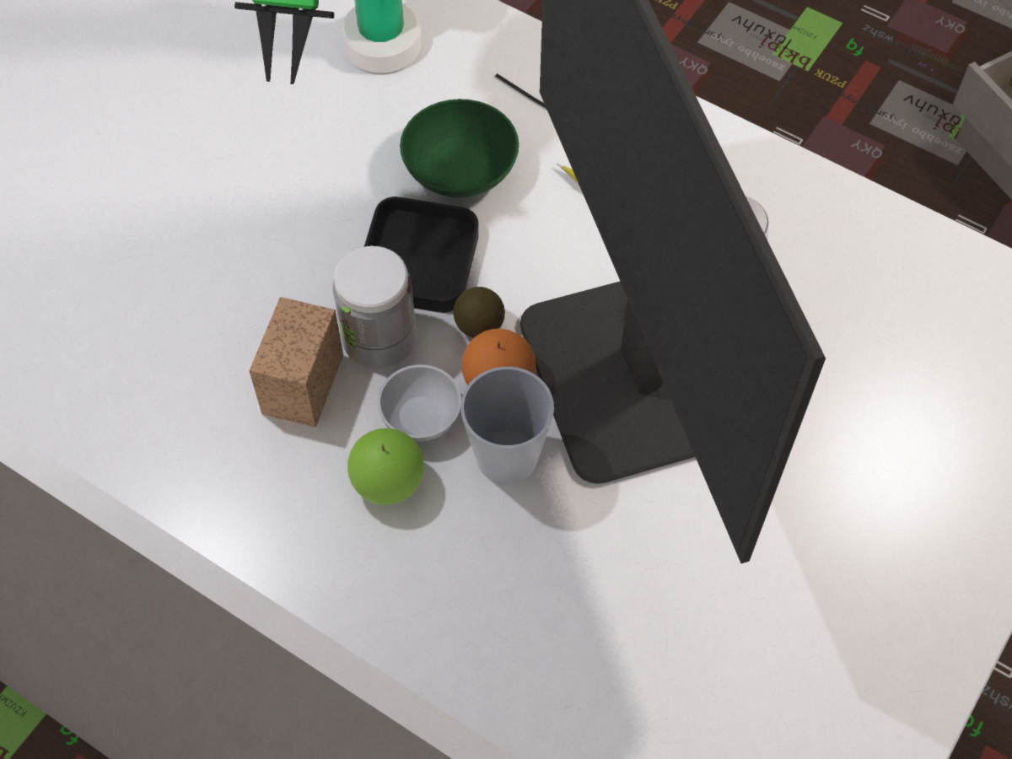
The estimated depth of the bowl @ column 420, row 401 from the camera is 4.9 ft.
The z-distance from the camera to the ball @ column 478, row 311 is 4.9 ft.
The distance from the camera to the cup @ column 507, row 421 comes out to 4.8 ft.
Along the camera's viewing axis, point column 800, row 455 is 4.8 ft out.
